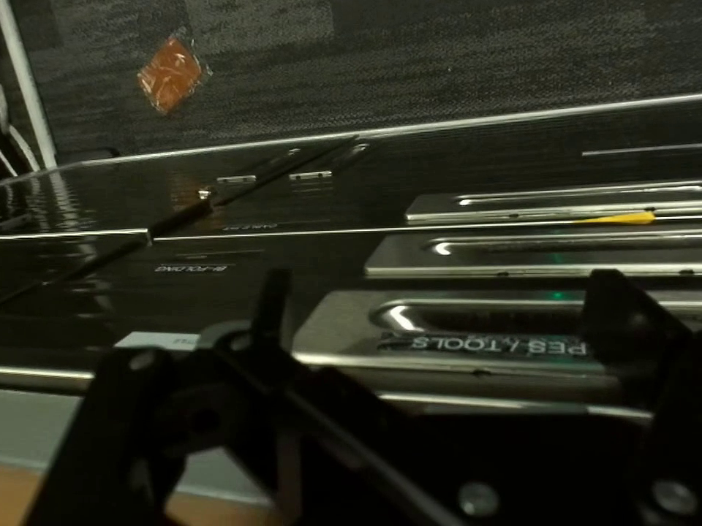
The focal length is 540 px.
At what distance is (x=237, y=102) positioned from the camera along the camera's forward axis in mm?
822

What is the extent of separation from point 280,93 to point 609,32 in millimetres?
437

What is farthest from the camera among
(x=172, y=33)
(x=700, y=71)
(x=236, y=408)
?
(x=172, y=33)

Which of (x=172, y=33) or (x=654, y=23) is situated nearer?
(x=654, y=23)

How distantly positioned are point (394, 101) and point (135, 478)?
71.3cm

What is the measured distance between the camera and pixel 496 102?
69.5cm

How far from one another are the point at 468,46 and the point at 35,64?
0.743 m

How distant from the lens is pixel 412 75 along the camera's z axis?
0.721 m

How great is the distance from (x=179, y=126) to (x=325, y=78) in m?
0.268

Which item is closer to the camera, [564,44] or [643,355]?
[643,355]

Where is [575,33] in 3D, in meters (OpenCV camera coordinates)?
(0.266, -0.273, 0.641)

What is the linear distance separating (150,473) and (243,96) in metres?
0.799

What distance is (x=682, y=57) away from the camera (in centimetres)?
61.3

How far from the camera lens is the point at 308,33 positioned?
0.752 m

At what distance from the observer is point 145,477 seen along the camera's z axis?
7.8 cm

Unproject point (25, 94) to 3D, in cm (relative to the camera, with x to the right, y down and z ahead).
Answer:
(-57.7, -29.9, 94.4)

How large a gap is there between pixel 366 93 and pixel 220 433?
0.692 m

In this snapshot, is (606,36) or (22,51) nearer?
(606,36)

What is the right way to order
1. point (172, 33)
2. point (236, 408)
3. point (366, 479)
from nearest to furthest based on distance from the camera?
point (366, 479), point (236, 408), point (172, 33)

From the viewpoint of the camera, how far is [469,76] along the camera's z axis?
696 millimetres

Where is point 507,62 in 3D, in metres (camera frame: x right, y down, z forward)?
(0.196, -0.252, 0.676)

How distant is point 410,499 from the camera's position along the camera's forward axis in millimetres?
71

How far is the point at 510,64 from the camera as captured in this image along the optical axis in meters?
0.676
